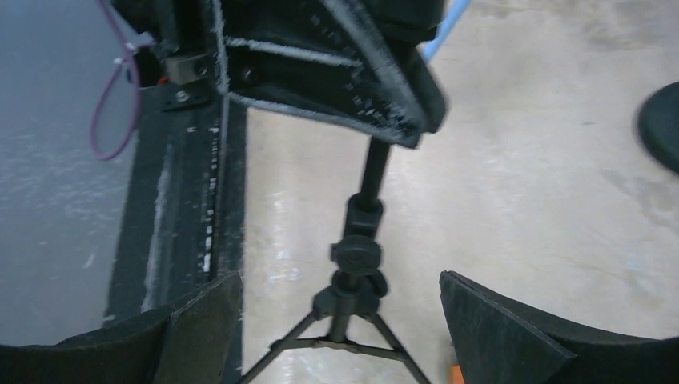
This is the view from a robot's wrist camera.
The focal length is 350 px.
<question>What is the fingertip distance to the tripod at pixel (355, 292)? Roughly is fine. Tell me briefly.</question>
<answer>The separation between the fingertips and the tripod at pixel (355, 292) measures 4 centimetres.</answer>
